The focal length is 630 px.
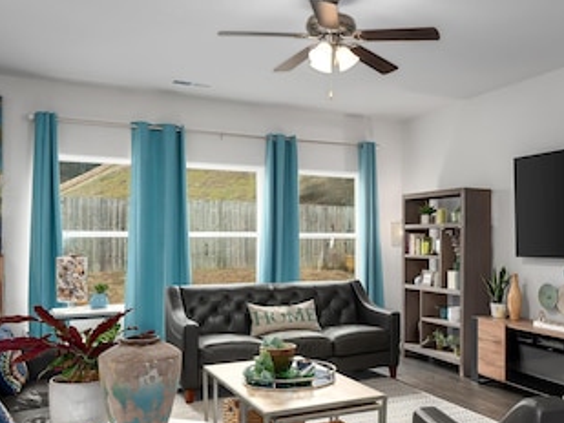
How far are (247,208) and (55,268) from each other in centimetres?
201

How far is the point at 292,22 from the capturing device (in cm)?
444

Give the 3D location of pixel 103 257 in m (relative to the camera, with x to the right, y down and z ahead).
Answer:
(-1.69, 0.47, 6.42)

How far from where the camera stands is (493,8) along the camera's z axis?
398 cm

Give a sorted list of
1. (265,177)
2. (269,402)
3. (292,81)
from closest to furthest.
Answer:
(269,402)
(292,81)
(265,177)

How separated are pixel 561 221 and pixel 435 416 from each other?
3377mm

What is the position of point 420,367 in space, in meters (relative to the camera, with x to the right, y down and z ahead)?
(1.42, 1.60, 6.24)

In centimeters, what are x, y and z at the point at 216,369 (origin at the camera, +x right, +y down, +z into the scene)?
(-41, 101, 405)

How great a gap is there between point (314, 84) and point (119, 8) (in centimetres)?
213

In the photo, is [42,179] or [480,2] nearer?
[480,2]

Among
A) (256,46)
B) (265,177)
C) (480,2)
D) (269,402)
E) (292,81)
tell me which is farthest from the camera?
(265,177)

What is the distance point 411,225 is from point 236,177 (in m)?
1.95

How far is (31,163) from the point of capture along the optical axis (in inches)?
243

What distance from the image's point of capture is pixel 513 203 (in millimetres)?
5667

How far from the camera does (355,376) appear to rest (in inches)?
229

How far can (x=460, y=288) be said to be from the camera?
5.87 m

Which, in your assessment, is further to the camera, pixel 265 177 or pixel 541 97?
pixel 265 177

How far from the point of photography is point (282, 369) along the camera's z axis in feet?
11.4

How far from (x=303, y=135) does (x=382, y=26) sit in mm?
2863

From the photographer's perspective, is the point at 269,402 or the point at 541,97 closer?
the point at 269,402

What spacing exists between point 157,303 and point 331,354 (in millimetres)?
1853

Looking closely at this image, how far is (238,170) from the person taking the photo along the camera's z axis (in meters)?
6.95

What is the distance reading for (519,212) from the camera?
5.47m
